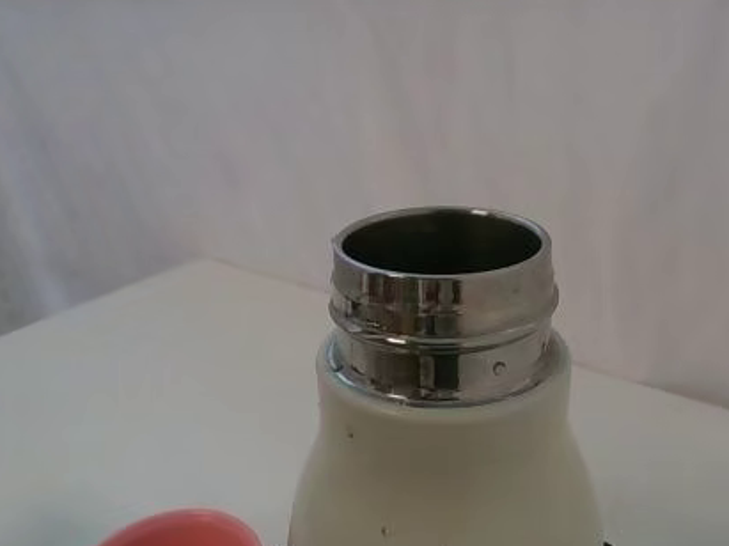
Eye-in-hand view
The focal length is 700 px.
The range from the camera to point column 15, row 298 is 100.6 cm.
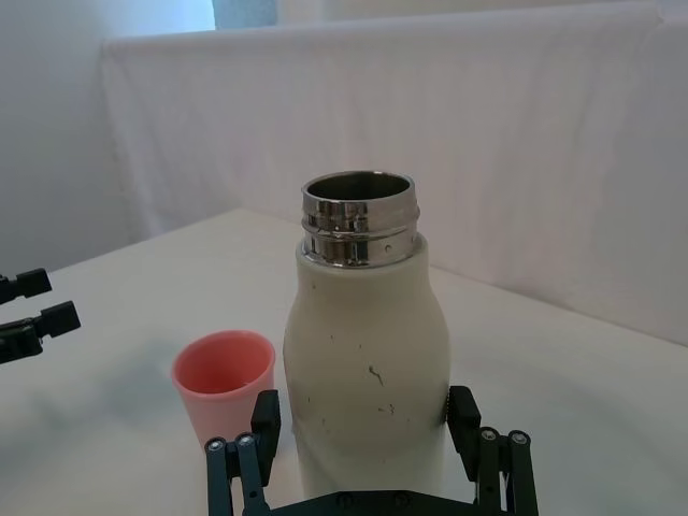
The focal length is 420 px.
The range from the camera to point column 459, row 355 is 41.1 cm.
